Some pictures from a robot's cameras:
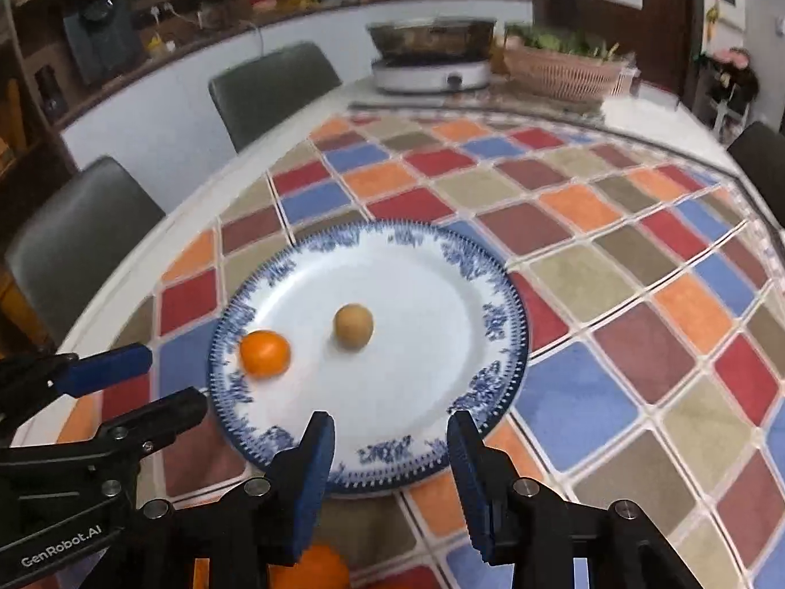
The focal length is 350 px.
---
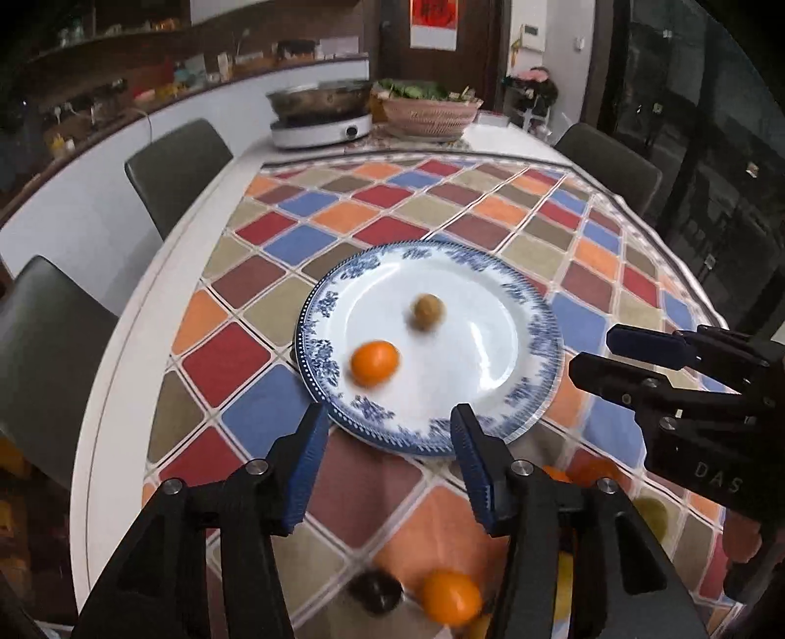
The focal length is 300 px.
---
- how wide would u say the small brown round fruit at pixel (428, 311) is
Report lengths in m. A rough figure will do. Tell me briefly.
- Maybe 0.03 m.
